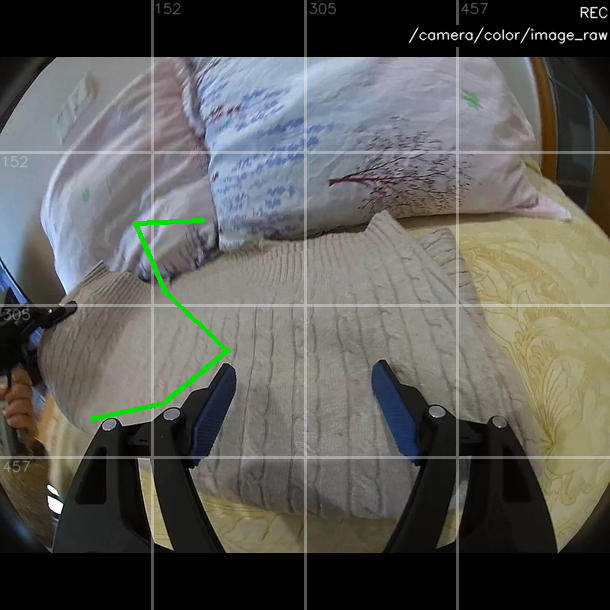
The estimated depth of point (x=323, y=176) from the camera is nineteen centimetres.
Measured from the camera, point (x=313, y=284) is seventeen centimetres away.
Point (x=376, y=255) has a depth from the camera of seventeen centimetres.
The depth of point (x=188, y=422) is seven centimetres.
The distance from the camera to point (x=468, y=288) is twelve centimetres.
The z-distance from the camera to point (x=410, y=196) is eighteen centimetres.
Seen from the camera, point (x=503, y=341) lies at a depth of eleven centimetres.
